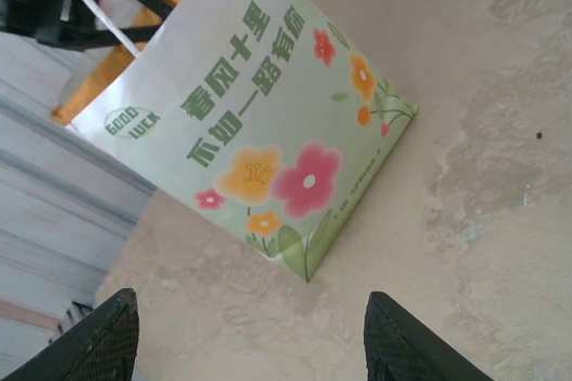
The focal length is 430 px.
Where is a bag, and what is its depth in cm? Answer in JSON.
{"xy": [249, 109], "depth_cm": 29.5}
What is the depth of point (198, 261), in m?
0.559
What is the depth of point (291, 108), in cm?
31.6
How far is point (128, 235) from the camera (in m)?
0.812
